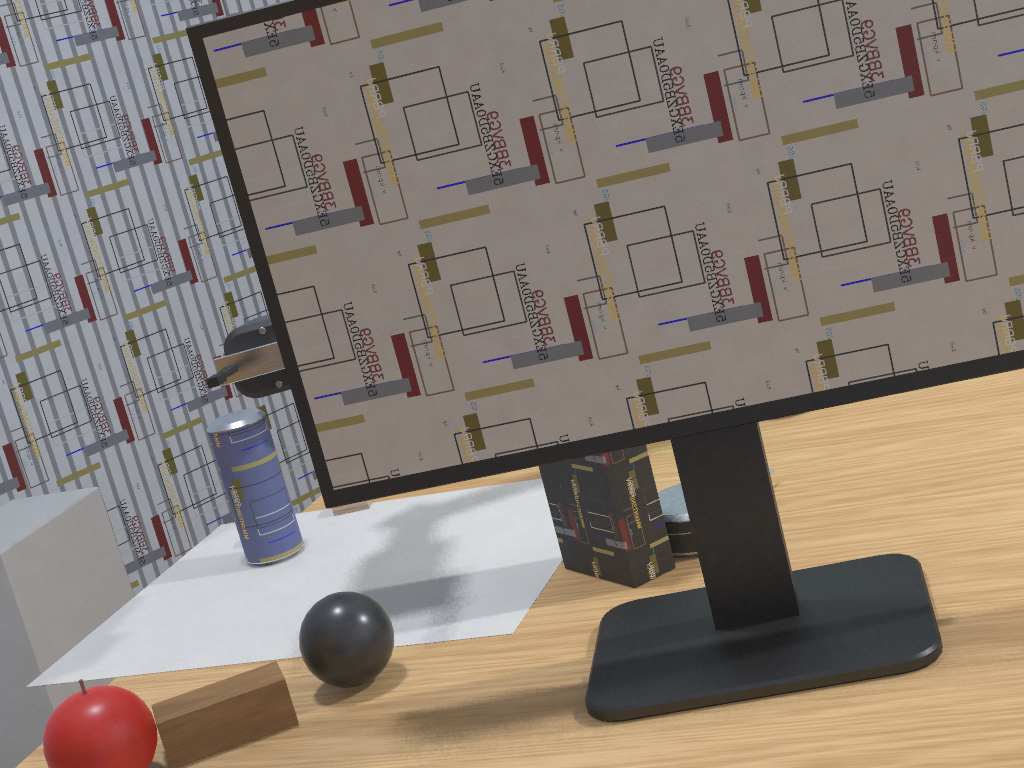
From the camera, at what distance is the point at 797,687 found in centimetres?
99.7

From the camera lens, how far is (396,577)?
1.38 meters

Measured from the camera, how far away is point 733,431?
1.05 metres

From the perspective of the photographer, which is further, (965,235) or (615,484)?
(615,484)

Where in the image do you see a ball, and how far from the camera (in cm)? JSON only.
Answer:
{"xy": [346, 639], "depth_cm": 114.3}

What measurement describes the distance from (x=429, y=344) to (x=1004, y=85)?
1.236ft

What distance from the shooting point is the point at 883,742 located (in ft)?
3.00

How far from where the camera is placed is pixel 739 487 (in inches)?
41.84

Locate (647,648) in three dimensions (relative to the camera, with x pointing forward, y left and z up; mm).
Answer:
(1090, -88, -172)

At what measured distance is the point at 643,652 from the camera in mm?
1086

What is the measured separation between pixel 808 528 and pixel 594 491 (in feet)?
0.55

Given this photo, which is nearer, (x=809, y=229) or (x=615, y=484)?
(x=809, y=229)

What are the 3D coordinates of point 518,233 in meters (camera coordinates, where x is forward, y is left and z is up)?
(1.027, -0.004, 0.092)

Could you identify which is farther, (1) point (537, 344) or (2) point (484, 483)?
(2) point (484, 483)

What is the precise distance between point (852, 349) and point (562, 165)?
20.9 centimetres

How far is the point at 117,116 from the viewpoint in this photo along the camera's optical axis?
3974mm

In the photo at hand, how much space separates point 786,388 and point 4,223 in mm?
3052

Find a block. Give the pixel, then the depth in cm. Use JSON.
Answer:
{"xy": [224, 714], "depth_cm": 112.3}

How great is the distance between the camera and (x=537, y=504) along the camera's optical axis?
4.824ft
